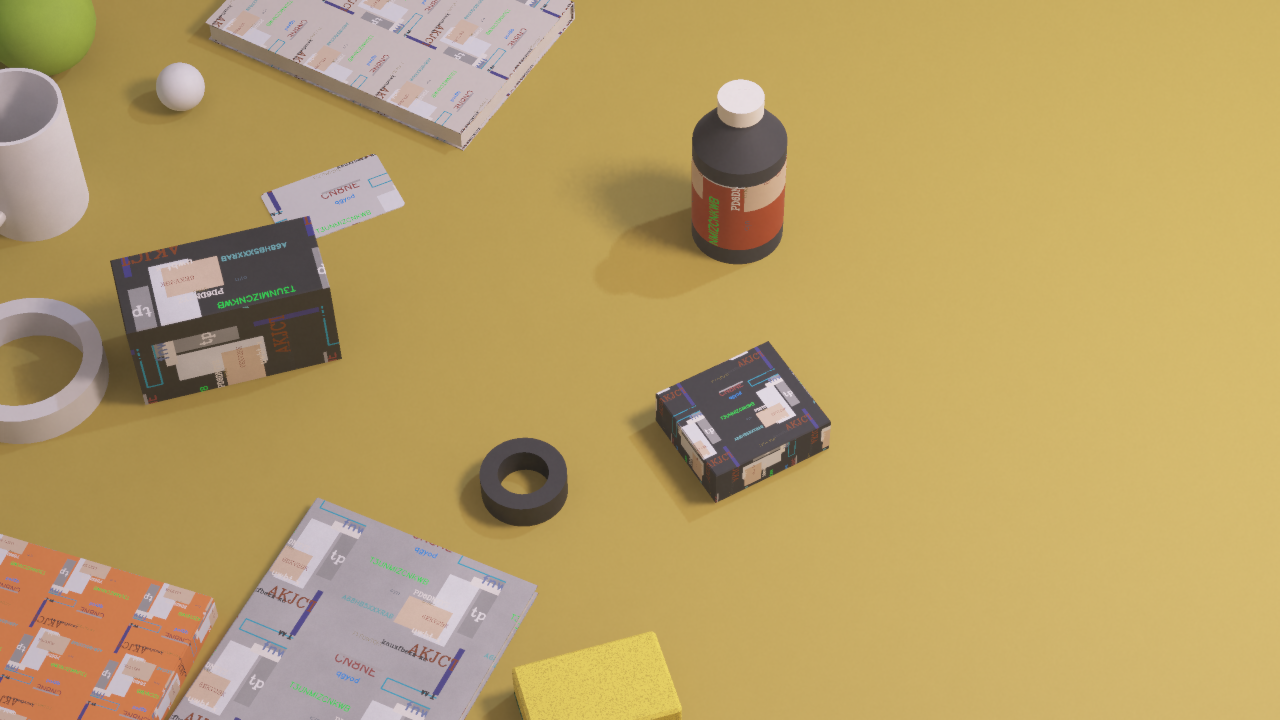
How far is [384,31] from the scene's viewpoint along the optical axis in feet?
5.951

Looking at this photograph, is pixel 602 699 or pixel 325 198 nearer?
pixel 602 699

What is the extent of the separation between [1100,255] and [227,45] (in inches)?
25.19

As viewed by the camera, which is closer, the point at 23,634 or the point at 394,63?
the point at 23,634

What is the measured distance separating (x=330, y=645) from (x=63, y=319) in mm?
305

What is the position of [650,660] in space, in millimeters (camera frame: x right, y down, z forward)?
(6, 175, 1479)

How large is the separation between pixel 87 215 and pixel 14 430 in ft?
0.636

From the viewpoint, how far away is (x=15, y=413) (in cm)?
160.0

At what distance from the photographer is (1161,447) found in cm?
160.4

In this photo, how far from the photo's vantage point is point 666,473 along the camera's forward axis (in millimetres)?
1596

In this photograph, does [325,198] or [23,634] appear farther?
[325,198]

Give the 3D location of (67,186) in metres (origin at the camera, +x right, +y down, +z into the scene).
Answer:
(-0.384, -0.116, 1.700)

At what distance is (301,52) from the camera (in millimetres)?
1802

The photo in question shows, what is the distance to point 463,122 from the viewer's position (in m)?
1.759

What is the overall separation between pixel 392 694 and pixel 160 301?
297mm

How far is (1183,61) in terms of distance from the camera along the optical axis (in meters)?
1.811

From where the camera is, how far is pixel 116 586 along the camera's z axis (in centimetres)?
152.4
